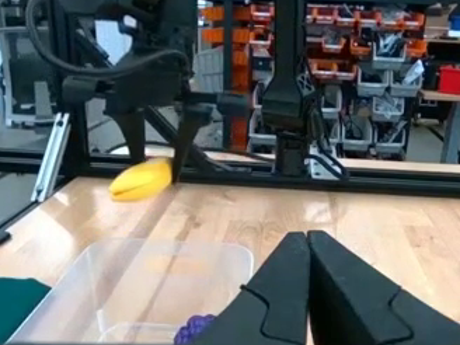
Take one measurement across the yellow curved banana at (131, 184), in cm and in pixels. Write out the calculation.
Physical size ~ 6.5 cm
Opposite edges: (109, 192), (171, 171)
Size in pixels = sqrt((171 - 109)**2 + (192 - 171)**2) = 65 px
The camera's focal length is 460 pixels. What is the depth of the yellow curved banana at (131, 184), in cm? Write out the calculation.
Distance = focal length * physical size / size in pixels = 460 * 6.5 / 65 = 46.0 cm
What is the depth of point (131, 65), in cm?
38.4
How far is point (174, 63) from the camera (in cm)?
40.7
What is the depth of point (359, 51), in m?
2.20
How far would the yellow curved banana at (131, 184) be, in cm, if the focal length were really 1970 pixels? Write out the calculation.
Distance = focal length * physical size / size in pixels = 1970 * 6.5 / 65 = 197.0 cm
